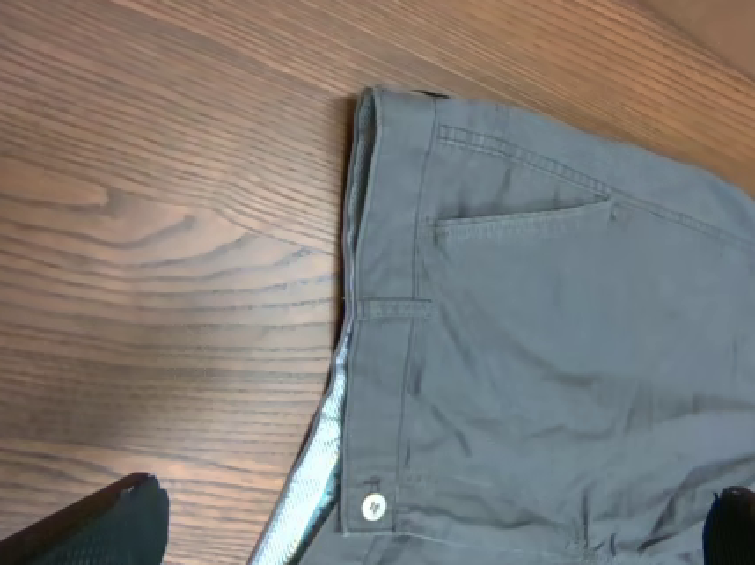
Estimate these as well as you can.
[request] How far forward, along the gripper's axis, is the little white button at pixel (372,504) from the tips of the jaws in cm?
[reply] 17.3 cm
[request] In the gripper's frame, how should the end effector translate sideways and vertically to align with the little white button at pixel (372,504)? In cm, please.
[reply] left by 3.9 cm and down by 17.5 cm
